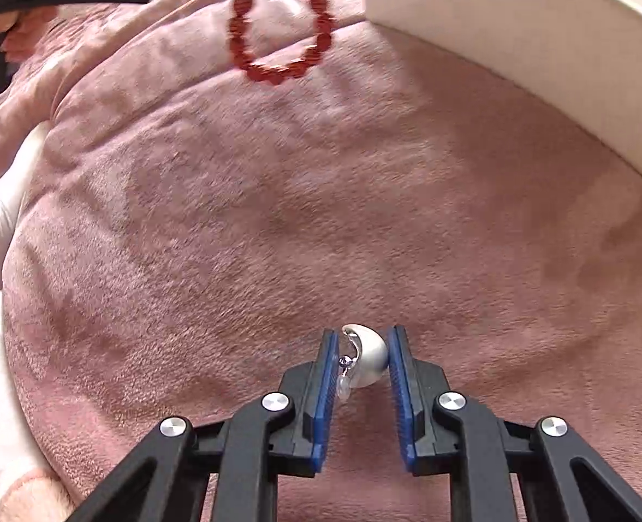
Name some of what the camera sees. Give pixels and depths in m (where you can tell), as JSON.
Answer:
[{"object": "white box", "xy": [557, 47], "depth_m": 0.130}, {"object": "silver earring", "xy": [362, 360], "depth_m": 0.111}, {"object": "bracelet", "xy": [280, 33]}]

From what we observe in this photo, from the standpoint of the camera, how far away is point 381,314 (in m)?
0.15

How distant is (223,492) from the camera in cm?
4.9

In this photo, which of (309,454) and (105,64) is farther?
(105,64)

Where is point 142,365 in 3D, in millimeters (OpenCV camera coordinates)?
(-100, 57, 161)

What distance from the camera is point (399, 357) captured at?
0.10 m

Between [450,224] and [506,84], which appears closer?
[450,224]

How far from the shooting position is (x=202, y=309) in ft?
0.55

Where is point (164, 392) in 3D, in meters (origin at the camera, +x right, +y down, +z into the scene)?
(-0.085, 0.069, 0.154)

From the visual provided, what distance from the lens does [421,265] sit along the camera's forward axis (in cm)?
15.1

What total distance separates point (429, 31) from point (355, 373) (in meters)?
0.23

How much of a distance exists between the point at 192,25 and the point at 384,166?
26.1cm

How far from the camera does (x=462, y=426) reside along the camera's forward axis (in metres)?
0.06

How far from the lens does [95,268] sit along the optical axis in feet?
0.60

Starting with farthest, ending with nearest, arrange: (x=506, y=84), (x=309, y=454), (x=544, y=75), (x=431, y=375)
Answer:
(x=506, y=84) > (x=544, y=75) > (x=431, y=375) > (x=309, y=454)

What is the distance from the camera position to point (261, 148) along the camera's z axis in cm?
19.3

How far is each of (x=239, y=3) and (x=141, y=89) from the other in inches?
6.04

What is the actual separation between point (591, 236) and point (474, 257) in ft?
0.23
